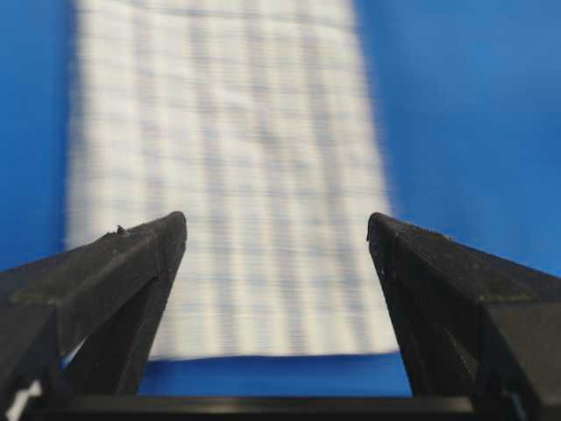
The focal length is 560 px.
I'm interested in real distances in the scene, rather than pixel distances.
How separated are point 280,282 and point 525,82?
0.180 meters

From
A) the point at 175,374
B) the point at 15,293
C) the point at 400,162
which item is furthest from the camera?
the point at 400,162

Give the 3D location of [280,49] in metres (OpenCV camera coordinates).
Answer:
(0.005, -0.077, 0.274)

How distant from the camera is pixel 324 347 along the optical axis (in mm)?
232

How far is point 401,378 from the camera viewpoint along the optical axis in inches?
9.28

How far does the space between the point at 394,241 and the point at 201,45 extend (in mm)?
167

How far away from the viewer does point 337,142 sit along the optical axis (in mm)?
267

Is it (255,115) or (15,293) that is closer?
(15,293)

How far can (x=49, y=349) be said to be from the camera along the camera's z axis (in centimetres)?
9.0

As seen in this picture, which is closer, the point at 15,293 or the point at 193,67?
the point at 15,293

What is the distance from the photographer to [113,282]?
0.371ft

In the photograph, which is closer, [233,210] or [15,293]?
[15,293]

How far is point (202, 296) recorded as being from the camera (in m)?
0.231

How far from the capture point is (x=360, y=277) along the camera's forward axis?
24.5 cm

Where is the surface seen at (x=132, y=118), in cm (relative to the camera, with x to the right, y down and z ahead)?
(-6.2, -4.0, 25.0)

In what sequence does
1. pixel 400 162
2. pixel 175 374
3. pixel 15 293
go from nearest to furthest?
1. pixel 15 293
2. pixel 175 374
3. pixel 400 162

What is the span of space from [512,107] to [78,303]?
0.265m

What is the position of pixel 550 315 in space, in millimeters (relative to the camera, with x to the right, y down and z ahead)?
(45, 17, 89)

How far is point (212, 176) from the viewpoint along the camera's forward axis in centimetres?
24.9

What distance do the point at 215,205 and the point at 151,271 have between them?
4.29 inches

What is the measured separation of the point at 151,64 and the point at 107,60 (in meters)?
0.020

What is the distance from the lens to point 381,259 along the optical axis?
0.152m

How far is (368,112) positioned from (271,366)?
0.430 ft
